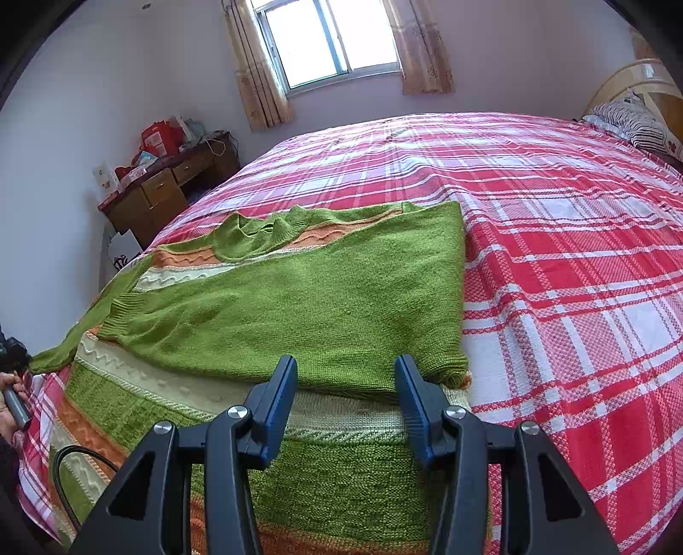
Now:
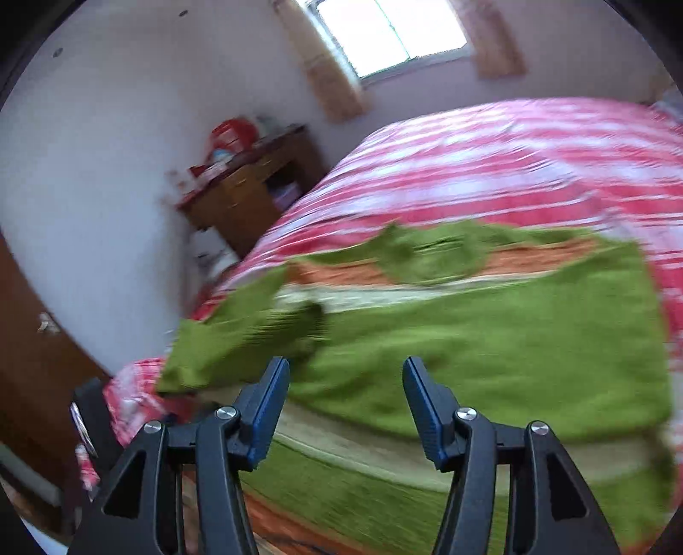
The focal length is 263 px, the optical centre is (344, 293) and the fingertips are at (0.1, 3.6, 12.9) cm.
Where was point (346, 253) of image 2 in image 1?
[196, 241]
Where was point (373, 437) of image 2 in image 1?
[160, 371]
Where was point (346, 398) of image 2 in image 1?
[152, 343]
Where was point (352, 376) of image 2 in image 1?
[155, 326]
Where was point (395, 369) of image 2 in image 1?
[184, 320]
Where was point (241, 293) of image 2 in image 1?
[119, 278]
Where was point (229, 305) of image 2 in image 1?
[109, 287]
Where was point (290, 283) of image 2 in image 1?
[151, 267]
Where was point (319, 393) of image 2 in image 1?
[137, 340]
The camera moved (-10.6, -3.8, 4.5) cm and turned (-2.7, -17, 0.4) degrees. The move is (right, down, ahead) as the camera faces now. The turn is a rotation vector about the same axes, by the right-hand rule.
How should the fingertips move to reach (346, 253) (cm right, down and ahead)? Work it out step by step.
In image 1: (196, 241)
Lens distortion: too large to triangulate
Depth by eye ≈ 31.4 cm
Right of the camera = (x - centre x) * depth / focal length = (346 - 344) * 31.4 / 263 = 0.2 cm
Down from the camera = (y - centre y) * depth / focal length = (253 - 293) * 31.4 / 263 = -4.8 cm
From the fingertips = (right, down, depth) - fingertips = (0.2, -4.8, 31.4) - (0.1, 3.6, 12.9) = (0.1, -8.4, 18.5) cm
Is that point where the fingertips would close? no
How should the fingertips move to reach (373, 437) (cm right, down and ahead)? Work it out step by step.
In image 1: (160, 371)
Lens distortion: too large to triangulate
Depth by eye ≈ 14.7 cm
Right of the camera ≈ 1.8 cm
Down from the camera ≈ 9.1 cm
From the fingertips = (right, down, depth) - fingertips = (1.8, 9.1, 14.7) - (0.1, 3.6, 12.9) = (1.7, 5.5, 1.8) cm
Is that point where the fingertips would close? no
